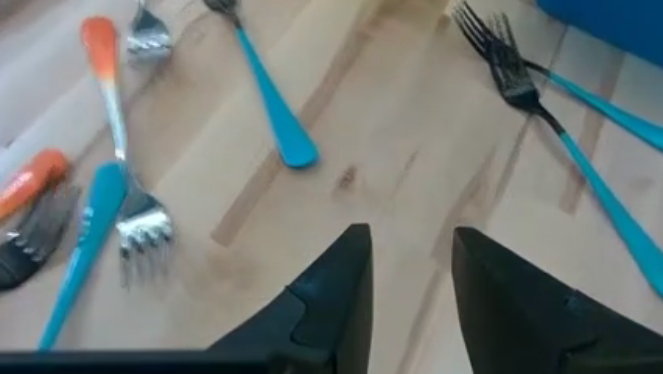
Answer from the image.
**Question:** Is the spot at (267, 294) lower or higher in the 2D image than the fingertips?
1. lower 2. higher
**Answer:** 1. lower

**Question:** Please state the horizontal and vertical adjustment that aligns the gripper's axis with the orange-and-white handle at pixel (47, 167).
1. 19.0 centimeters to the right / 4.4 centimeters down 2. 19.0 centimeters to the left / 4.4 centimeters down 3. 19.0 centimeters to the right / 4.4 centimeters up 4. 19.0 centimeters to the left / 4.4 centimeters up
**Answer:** 2. 19.0 centimeters to the left / 4.4 centimeters down

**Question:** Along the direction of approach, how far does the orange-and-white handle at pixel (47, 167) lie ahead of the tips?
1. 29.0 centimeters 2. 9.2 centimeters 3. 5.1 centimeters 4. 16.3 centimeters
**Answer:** 4. 16.3 centimeters

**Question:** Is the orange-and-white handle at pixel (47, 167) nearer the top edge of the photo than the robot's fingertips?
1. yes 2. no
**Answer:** 1. yes

